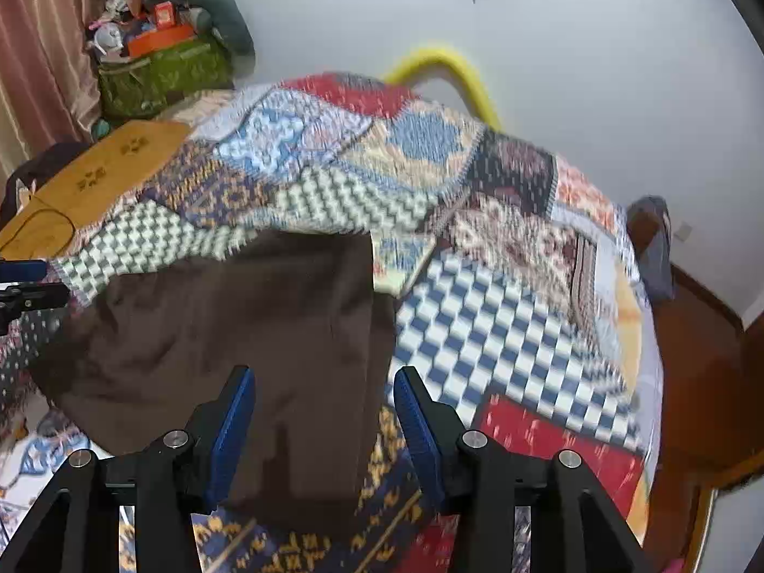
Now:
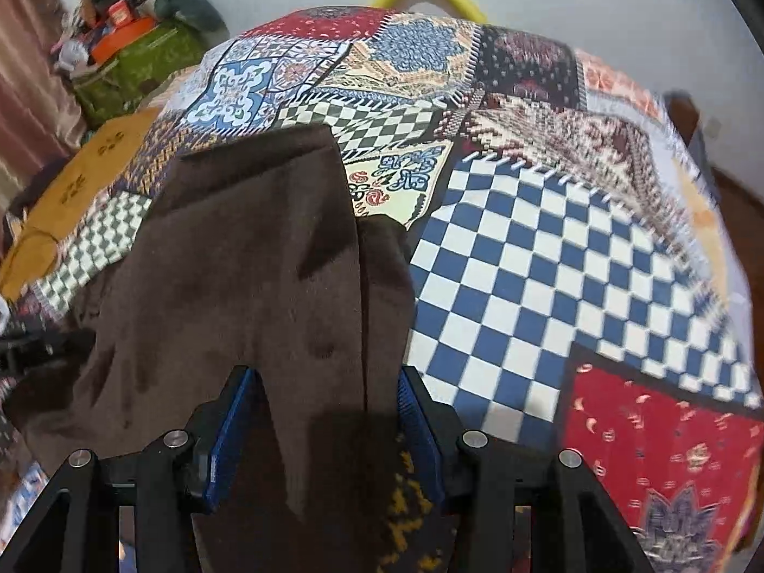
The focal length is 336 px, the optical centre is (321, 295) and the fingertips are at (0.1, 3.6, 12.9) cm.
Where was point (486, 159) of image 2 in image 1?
[456, 255]
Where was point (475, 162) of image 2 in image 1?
[448, 256]
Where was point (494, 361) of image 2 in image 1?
[437, 387]
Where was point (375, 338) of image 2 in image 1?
[369, 363]
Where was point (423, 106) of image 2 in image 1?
[420, 199]
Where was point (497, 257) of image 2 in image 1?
[449, 326]
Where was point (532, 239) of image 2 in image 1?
[475, 316]
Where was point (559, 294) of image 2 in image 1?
[485, 354]
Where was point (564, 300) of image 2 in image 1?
[487, 358]
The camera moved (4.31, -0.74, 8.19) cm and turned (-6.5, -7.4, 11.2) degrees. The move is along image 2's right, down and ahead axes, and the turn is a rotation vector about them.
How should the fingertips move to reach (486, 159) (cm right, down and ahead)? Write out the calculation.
Same point in image 1: (456, 255)
Lens distortion: too large to triangulate
Depth ≈ 17.1 cm
Right of the camera ≈ 9.8 cm
Down from the camera ≈ -8.1 cm
Offset = (right, down, depth) - fingertips = (9.8, -8.1, 17.1) - (0.1, 3.6, 12.9) = (9.7, -11.7, 4.2) cm
Would closing now pinch that exact spot? no
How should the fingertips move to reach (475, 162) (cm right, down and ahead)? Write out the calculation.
Same point in image 1: (448, 256)
Lens distortion: too large to triangulate
Depth ≈ 17.2 cm
Right of the camera ≈ 9.1 cm
Down from the camera ≈ -7.8 cm
Offset = (right, down, depth) - fingertips = (9.1, -7.8, 17.2) - (0.1, 3.6, 12.9) = (9.0, -11.4, 4.3) cm
Would closing now pinch that exact spot? no
